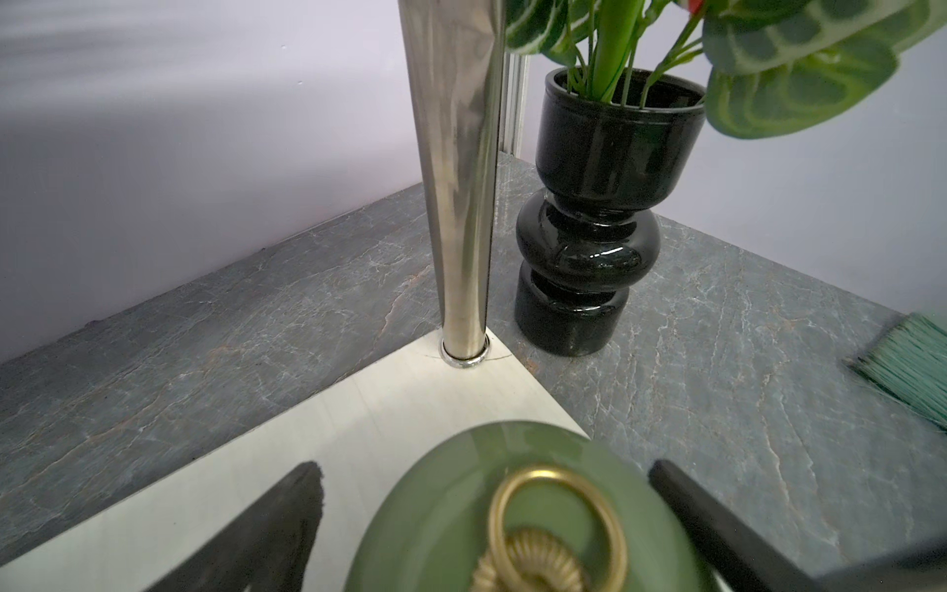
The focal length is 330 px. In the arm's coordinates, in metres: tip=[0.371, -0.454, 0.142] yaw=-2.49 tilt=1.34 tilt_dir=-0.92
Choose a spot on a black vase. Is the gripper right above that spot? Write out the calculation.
Black vase: at (613, 153)
Spot straight below the gripper: (478, 479)
Gap right in the image ≈ 0.072 m
Gap up in the image ≈ 0.141 m
Image right, in the arm's axes = (cos(yaw), sin(yaw)) = (cos(-2.49), sin(-2.49)) = (-0.795, -0.606)
Image up, in the arm's axes = (-sin(yaw), cos(yaw)) = (0.606, -0.795)
Move = gap right × image right + gap up × image up = 0.072 × (-0.795, -0.606) + 0.141 × (0.606, -0.795) = (0.028, -0.156) m
Goal = tip + move = (0.371, -0.454) + (0.028, -0.156) = (0.399, -0.610) m
Length of the move = √(0.028² + (-0.156)²) = 0.158 m
Lined up (within 0.02 m)? 0.158 ≥ 0.02, so no
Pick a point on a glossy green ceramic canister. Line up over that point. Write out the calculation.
Glossy green ceramic canister: at (422, 547)
Spot straight below the gripper: (478, 479)
Gap right in the image ≈ -0.011 m
Gap up in the image ≈ -0.022 m
Image right, in the arm's axes = (cos(yaw), sin(yaw)) = (cos(-2.49), sin(-2.49)) = (-0.795, -0.606)
Image up, in the arm's axes = (-sin(yaw), cos(yaw)) = (0.606, -0.795)
Move = gap right × image right + gap up × image up = -0.011 × (-0.795, -0.606) + (-0.022) × (0.606, -0.795) = (-0.005, 0.024) m
Goal = tip + move = (0.371, -0.454) + (-0.005, 0.024) = (0.366, -0.430) m
Length of the move = √((-0.005)² + 0.024²) = 0.025 m
Lined up before the move (within 0.02 m)? 0.025 ≥ 0.02, so no
